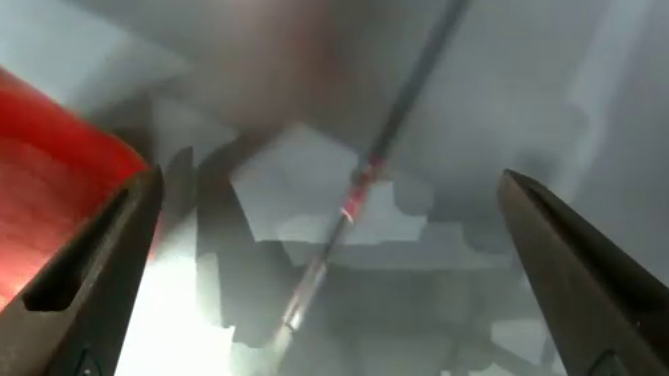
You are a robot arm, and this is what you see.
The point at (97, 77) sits 18.7 cm from the camera.
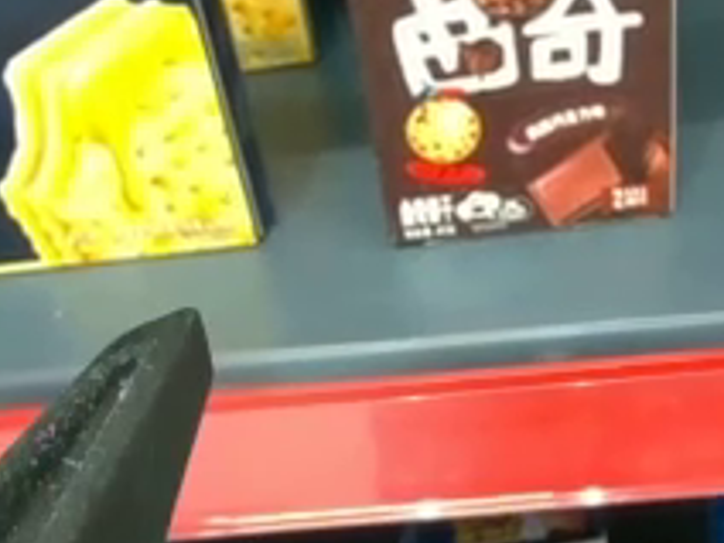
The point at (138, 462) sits 11.0 cm from the camera.
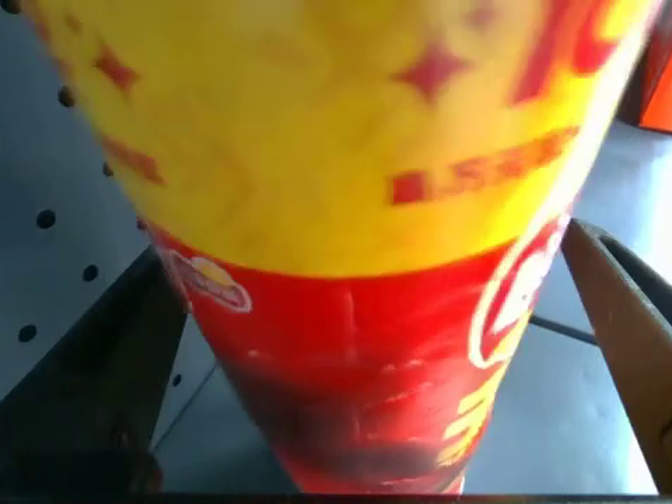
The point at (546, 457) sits 17.6 cm from the camera.
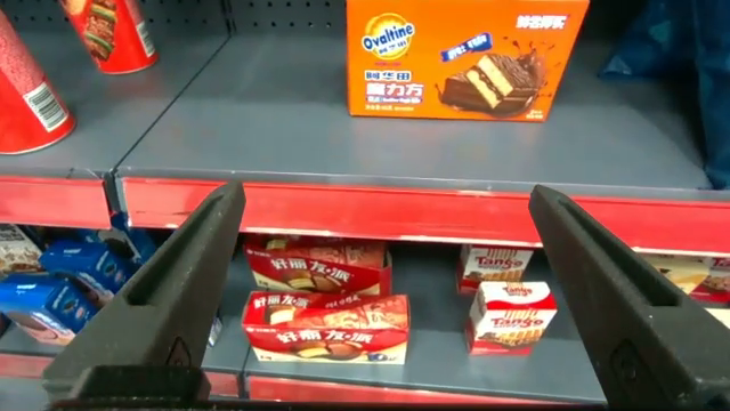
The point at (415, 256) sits 72.8 cm from the camera.
